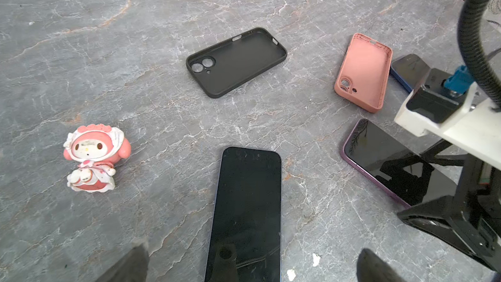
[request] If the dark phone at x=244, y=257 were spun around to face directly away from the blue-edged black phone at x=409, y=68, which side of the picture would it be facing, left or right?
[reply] left
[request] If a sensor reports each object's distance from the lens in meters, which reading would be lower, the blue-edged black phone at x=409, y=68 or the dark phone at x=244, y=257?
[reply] the dark phone
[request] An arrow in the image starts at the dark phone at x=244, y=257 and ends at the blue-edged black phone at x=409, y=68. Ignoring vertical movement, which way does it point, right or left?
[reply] right
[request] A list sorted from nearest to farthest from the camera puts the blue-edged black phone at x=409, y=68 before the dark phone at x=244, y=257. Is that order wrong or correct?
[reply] wrong
